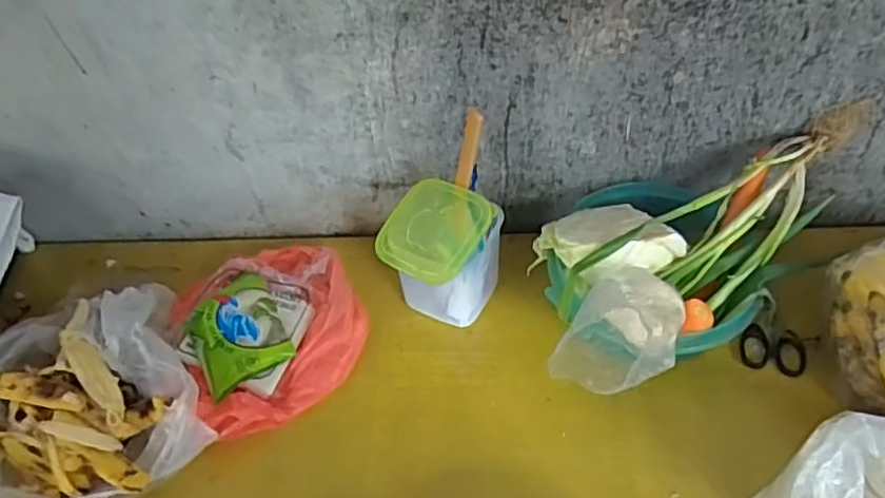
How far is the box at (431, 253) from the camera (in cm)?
64.7
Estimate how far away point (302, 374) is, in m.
0.612
